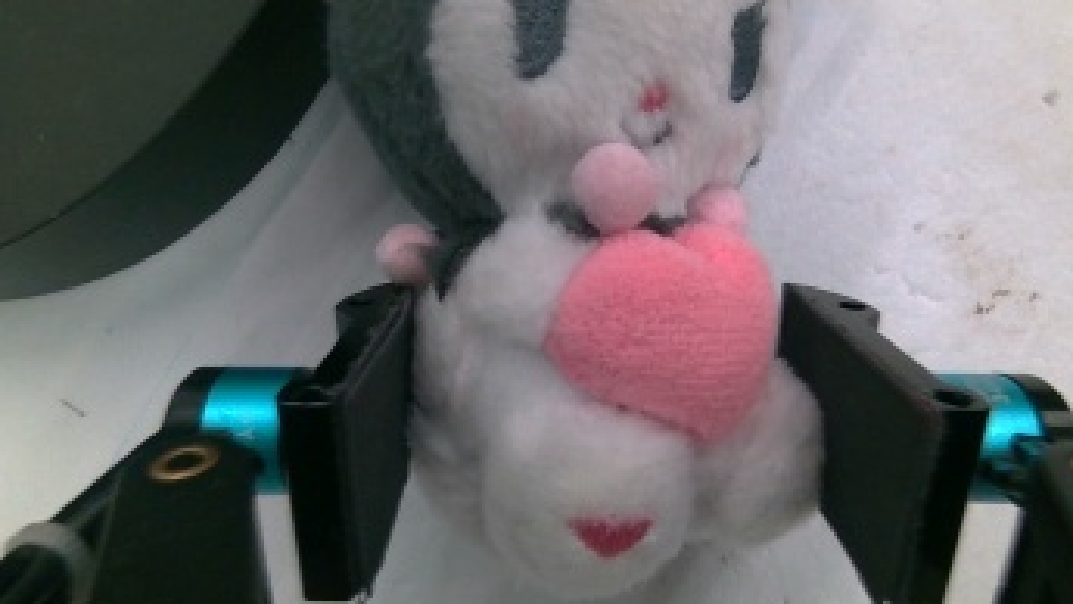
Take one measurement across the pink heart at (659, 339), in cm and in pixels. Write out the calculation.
Real span ≈ 2.1 cm
Opposite edges: (632, 408), (707, 223)
Span in the image = sqrt((707 - 632)^2 + (408 - 223)^2) = 200 px
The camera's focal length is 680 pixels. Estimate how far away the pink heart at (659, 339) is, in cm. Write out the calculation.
Depth = focal length * real span / span in the image = 680 * 2.1 / 200 = 7.1 cm
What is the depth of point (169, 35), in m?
0.129
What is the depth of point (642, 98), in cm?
7.5
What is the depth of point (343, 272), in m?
0.127
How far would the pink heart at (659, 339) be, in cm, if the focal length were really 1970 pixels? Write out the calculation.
Depth = focal length * real span / span in the image = 1970 * 2.1 / 200 = 20.7 cm
